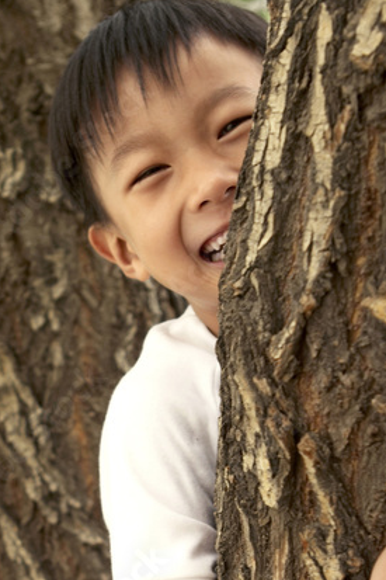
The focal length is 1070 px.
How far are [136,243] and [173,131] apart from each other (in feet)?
0.54

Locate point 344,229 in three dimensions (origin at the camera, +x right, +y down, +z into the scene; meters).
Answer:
(0.12, -0.05, 0.90)

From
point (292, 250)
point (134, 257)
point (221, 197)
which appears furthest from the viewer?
point (134, 257)

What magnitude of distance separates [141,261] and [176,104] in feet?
1.00

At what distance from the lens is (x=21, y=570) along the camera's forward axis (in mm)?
1853

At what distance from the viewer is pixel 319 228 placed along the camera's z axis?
2.98 ft

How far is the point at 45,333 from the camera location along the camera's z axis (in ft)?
6.48

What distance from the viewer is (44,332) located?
1973 mm

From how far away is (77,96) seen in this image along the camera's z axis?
1649 mm

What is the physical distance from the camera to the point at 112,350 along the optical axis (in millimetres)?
1988

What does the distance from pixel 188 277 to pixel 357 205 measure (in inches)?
25.7

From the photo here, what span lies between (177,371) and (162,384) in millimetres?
35

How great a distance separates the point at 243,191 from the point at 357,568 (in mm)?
357

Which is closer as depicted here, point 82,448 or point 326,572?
point 326,572

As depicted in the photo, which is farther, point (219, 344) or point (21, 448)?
point (21, 448)

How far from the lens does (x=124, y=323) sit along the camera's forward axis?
2.01 metres

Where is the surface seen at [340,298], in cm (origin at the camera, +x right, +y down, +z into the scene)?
(12, 1, 91)

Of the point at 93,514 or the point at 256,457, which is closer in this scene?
the point at 256,457

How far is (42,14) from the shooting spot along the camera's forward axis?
2135mm

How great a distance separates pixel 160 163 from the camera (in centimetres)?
152

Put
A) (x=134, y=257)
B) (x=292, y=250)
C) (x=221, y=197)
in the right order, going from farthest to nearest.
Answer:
(x=134, y=257), (x=221, y=197), (x=292, y=250)

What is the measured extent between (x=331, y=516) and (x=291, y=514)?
45 mm

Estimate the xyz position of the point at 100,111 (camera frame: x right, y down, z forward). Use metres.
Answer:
(-0.13, -0.25, 1.60)
